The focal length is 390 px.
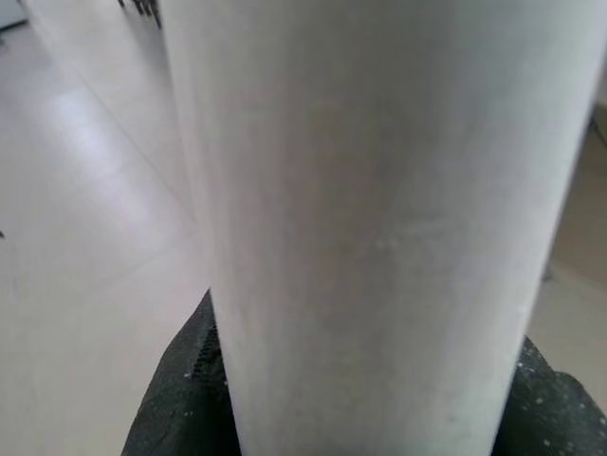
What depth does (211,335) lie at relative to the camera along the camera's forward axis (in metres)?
0.069

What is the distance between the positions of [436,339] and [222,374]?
0.113 ft

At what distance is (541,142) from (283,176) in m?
0.030

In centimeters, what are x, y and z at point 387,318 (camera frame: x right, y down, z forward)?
(1.1, 1.2, 5.0)

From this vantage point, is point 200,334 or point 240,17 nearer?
point 240,17

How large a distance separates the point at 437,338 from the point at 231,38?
4.5 cm

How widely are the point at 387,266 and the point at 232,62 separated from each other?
30 mm

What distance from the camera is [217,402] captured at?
6.1cm

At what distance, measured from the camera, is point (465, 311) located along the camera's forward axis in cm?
5.0

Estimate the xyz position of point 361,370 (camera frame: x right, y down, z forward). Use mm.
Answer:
(8, 20, 53)

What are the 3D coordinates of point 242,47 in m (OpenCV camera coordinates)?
(-0.007, -0.019, 0.042)

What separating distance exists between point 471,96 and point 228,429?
5.9cm

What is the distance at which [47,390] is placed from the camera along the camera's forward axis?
907 mm

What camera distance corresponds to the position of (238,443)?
63 mm

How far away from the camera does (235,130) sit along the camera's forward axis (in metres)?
0.046

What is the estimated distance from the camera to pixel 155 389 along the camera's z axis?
0.061 meters

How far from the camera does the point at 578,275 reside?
2.838 feet

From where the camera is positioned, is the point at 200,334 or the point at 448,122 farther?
the point at 200,334

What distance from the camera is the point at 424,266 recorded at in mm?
47
